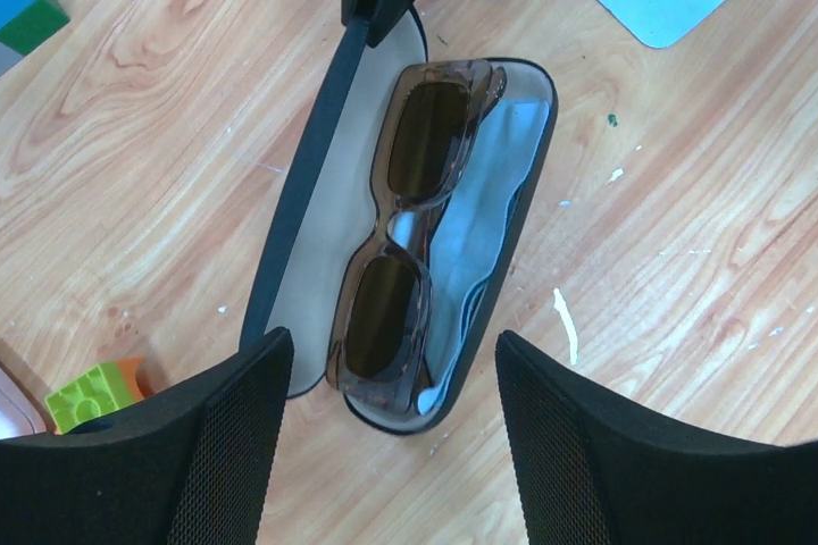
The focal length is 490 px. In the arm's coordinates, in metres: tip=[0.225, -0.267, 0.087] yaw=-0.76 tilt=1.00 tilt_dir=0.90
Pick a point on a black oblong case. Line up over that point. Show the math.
Black oblong case: pixel (323, 220)
Spot straight below the gripper: (405, 338)
Gap right in the picture ≈ -0.028 m
Gap up in the picture ≈ 0.041 m
Picture right, in the arm's axes = (cos(yaw), sin(yaw)) = (cos(-0.76), sin(-0.76)) = (0.725, -0.689)
Picture up, in the arm's axes = (-sin(yaw), cos(yaw)) = (0.689, 0.725)
Move = gap right × picture right + gap up × picture up = -0.028 × (0.725, -0.689) + 0.041 × (0.689, 0.725) = (0.008, 0.049) m
Target = tip + move = (0.225, -0.267) + (0.008, 0.049) = (0.233, -0.218) m
Length of the move = √(0.008² + 0.049²) = 0.050 m
Lined up already (within 0.02 m)? 0.050 ≥ 0.02, so no
